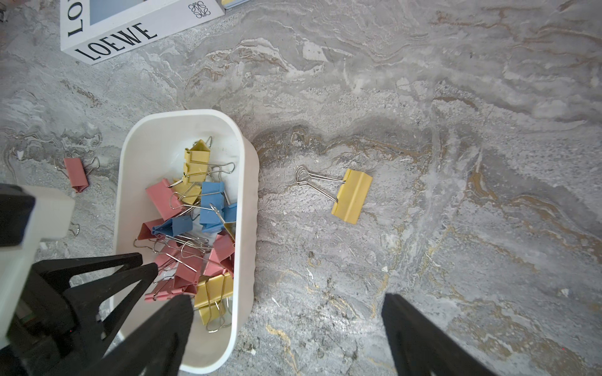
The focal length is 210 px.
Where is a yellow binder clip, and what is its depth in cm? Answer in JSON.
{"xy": [350, 199], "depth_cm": 22.0}
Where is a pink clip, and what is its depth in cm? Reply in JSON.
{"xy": [74, 166], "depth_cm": 34.9}
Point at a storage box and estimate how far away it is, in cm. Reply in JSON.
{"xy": [105, 28], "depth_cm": 30.9}
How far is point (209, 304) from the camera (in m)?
0.244
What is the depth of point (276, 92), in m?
0.270
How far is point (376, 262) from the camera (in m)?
0.228
